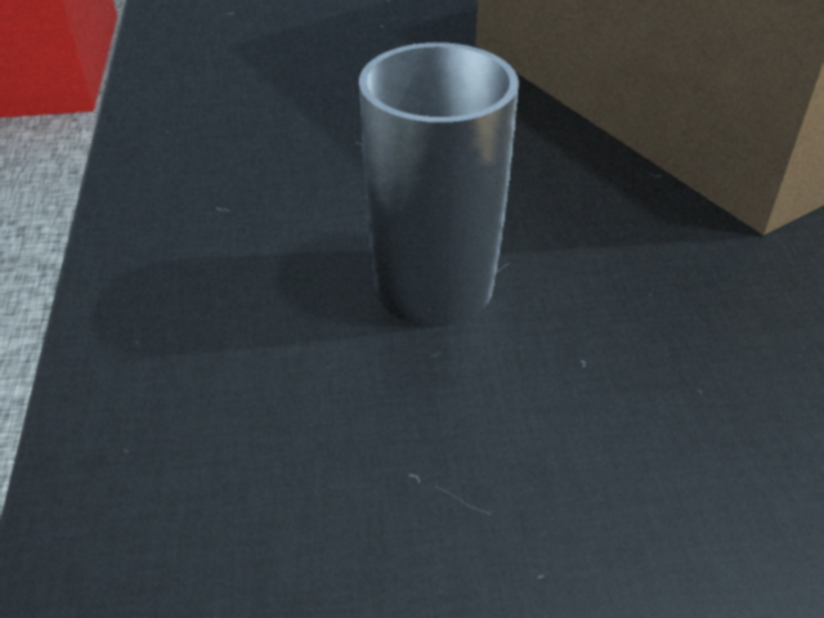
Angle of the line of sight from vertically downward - 47°
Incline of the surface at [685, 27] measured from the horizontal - 90°
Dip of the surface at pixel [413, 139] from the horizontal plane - 90°
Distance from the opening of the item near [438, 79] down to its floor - 6.6cm
